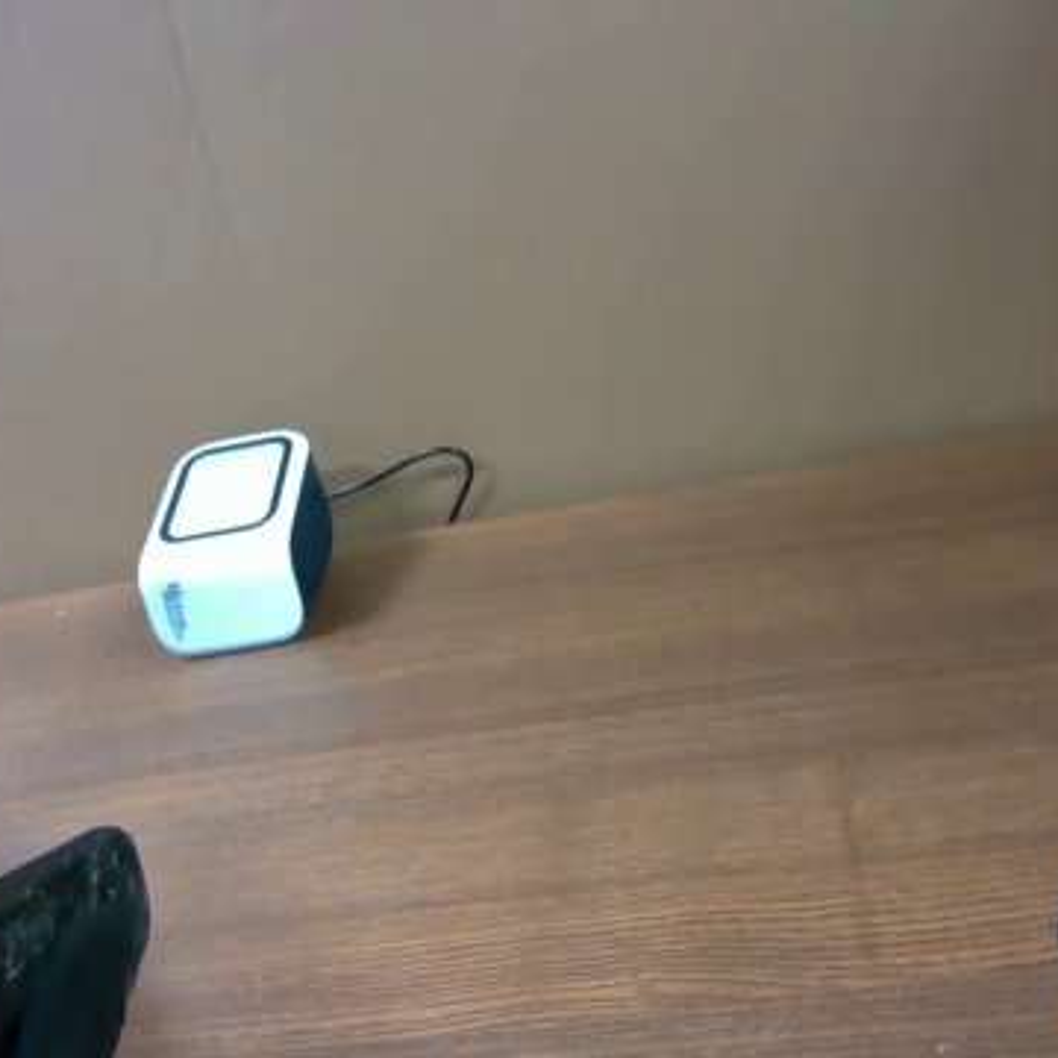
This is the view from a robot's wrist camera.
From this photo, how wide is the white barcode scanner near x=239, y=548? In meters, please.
0.107m
